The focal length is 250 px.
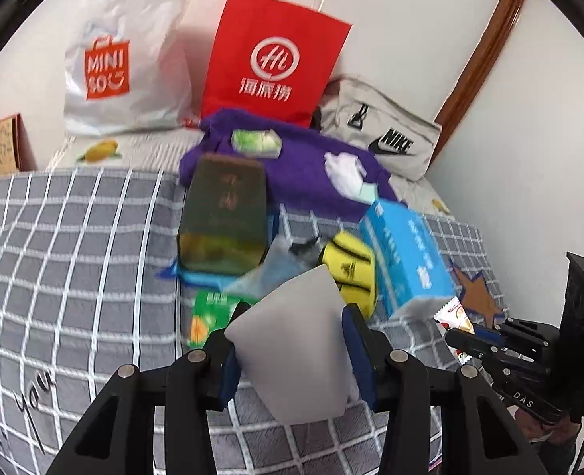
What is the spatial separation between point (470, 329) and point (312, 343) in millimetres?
170

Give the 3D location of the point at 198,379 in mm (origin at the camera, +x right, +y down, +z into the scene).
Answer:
(-30, 44, 63)

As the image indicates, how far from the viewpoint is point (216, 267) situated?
22.8 centimetres

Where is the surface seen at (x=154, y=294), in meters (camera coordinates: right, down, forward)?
(-0.126, 0.051, 0.195)

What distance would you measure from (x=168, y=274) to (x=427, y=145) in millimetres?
634

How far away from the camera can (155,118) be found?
331 mm

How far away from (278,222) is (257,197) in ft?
0.250

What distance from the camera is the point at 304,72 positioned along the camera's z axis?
0.385 meters

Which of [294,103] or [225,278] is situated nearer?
[225,278]

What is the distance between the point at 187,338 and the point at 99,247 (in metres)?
0.138

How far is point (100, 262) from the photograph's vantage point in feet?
0.628

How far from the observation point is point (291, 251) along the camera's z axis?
0.258 m

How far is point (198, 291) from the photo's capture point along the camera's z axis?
0.217m

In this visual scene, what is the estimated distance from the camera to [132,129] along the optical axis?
32.5 cm

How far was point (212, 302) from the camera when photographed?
205 millimetres

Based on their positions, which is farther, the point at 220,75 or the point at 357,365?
the point at 220,75

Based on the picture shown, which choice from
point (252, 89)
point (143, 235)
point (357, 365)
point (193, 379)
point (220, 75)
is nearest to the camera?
point (193, 379)

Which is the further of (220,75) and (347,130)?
(347,130)

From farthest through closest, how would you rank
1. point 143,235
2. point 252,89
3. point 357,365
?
1. point 252,89
2. point 143,235
3. point 357,365

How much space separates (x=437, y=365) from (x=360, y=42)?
0.678 metres

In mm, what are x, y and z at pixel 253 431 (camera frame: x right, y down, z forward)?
(-32, 154, 149)

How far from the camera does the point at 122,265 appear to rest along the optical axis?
19.9 cm

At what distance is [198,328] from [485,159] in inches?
32.84
